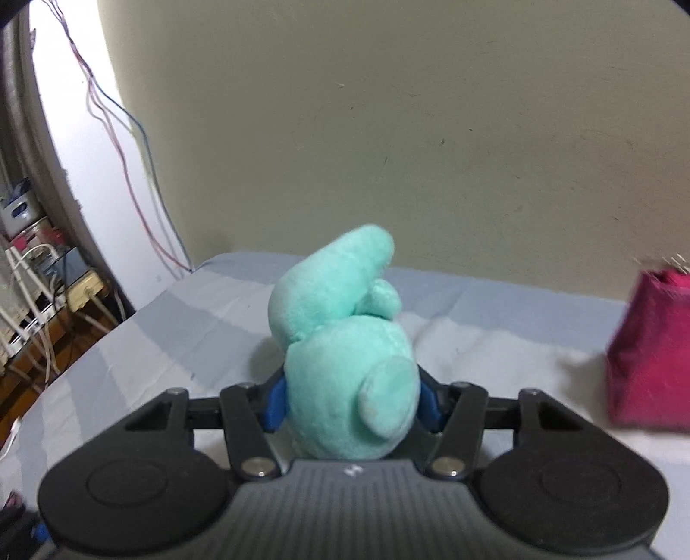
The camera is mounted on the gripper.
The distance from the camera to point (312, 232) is 318 mm.
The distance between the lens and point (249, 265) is 365 mm.
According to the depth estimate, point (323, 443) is 97 mm from the camera.
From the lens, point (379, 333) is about 109 mm away.
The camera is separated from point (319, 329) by 120 mm.
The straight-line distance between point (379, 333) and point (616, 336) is 118 mm.
